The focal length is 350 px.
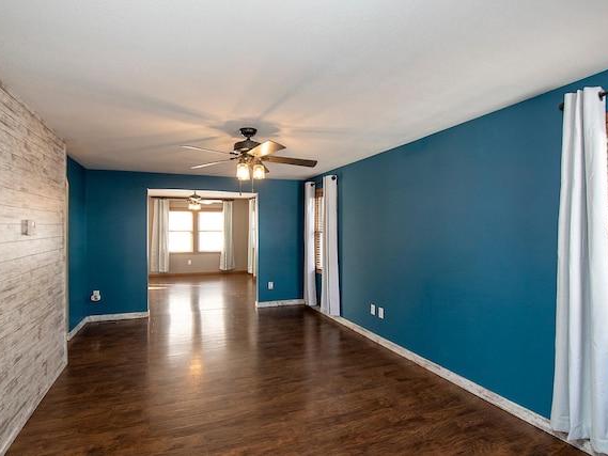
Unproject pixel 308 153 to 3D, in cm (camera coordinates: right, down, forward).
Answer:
(5, -95, 445)

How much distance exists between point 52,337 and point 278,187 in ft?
14.2

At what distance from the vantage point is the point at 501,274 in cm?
294

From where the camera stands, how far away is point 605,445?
213cm

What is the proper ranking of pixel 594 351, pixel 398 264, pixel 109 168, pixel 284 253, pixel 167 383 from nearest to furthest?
pixel 594 351 → pixel 167 383 → pixel 398 264 → pixel 109 168 → pixel 284 253

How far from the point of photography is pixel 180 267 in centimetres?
1021

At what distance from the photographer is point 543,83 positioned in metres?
2.44

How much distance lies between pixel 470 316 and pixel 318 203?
3.53 meters

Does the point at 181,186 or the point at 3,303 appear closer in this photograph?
the point at 3,303

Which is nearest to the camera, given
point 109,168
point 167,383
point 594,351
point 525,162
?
point 594,351

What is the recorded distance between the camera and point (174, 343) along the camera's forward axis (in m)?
4.42

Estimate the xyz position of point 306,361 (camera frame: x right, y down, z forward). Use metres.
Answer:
(0.02, 1.48, 3.86)

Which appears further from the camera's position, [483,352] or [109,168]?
[109,168]

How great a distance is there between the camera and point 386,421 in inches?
105

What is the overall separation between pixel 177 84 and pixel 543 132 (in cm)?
264

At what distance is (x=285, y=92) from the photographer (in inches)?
96.9

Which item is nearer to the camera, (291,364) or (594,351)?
(594,351)

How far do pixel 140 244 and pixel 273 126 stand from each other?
370cm

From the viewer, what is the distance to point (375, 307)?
15.3 ft

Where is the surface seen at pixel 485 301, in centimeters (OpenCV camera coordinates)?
(158, 64, 308)

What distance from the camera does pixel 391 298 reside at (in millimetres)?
4351

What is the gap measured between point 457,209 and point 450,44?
1880 mm

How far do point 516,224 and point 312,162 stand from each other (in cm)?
180
